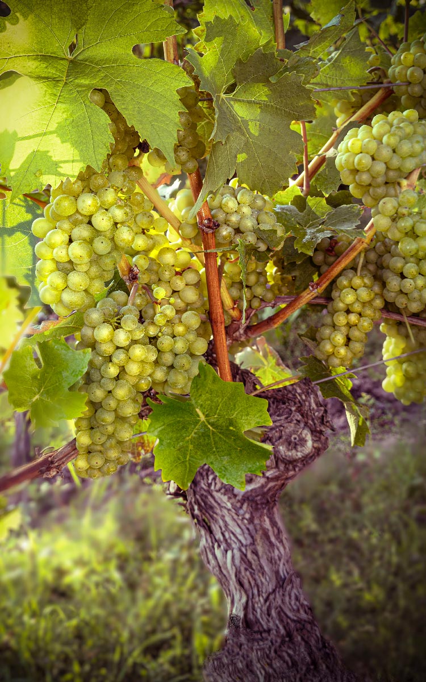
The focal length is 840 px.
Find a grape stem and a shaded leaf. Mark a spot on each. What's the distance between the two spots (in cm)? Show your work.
Grape stem: at (212, 279), depth ~ 66.5 cm
Shaded leaf: at (209, 432), depth ~ 64.0 cm
Gap in the image plane ~ 11.8 cm
Depth gap = 66.5 - 64.0 = 2.5 cm
Distance = sqrt(gap in the image plane**2 + depth gap**2) = sqrt(11.8**2 + 2.5**2) = 12.1 cm
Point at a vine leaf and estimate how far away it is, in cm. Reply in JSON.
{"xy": [249, 109], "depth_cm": 62.8}
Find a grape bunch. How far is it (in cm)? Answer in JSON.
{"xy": [91, 223], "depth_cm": 60.0}
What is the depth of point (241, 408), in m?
0.635
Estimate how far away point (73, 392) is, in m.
0.594
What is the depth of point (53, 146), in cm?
57.2
